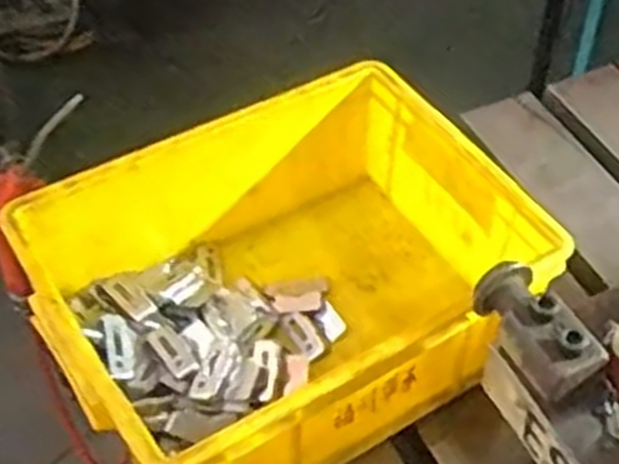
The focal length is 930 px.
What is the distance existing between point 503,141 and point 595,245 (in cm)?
13.7

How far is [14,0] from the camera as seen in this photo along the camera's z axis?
2506 mm

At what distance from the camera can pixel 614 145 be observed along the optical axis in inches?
38.45

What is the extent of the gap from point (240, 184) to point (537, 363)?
0.323 m

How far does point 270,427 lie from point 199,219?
10.27 inches

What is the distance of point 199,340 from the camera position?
71.5cm

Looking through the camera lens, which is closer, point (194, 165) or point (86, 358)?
point (86, 358)

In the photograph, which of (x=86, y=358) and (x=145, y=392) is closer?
(x=86, y=358)

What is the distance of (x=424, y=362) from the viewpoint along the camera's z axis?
0.663 m

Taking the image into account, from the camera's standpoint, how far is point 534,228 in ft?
2.219

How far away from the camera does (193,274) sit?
0.756 metres

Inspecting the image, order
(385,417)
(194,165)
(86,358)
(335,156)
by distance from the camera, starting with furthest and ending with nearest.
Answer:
(335,156), (194,165), (385,417), (86,358)

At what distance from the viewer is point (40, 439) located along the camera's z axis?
183.3cm

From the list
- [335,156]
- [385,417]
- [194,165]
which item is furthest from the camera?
[335,156]

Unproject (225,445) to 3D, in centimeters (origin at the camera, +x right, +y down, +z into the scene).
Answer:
(-4.9, 12.8, 56.3)

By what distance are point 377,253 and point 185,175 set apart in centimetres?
18.8

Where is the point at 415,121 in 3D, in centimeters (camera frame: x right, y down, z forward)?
(8.9, -9.2, 77.8)

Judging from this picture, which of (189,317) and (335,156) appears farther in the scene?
(335,156)

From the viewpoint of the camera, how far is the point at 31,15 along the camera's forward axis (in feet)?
8.419

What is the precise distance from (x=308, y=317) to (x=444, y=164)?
0.167m

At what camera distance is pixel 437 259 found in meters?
0.844

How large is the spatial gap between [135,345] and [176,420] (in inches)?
2.98

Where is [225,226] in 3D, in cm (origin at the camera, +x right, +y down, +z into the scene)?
(-7.1, -0.4, 81.5)
